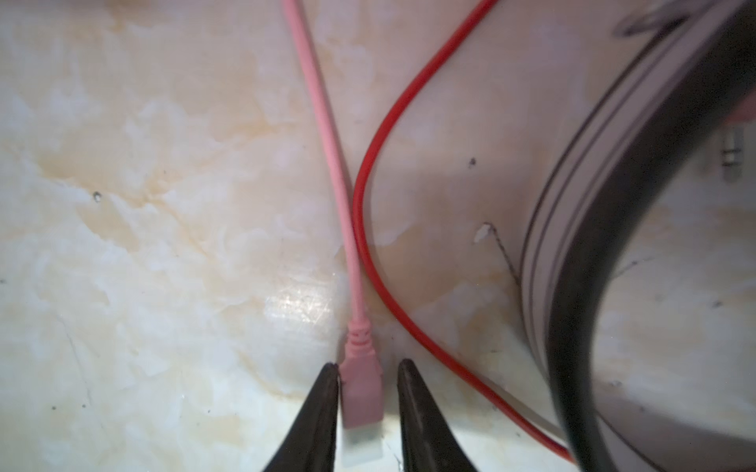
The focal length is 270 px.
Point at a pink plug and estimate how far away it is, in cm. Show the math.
Pixel: (360, 371)
Opposite edges: (357, 319), (364, 425)
Apparent span = sqrt((364 - 357)^2 + (425 - 319)^2) = 106 px
Physical span: about 3.6 cm
Distance from the camera = focal length * physical span / apparent span = 270 * 3.6 / 106 = 9.2 cm
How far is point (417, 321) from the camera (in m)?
0.093
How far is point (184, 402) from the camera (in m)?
0.113
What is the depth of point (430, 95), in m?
0.081
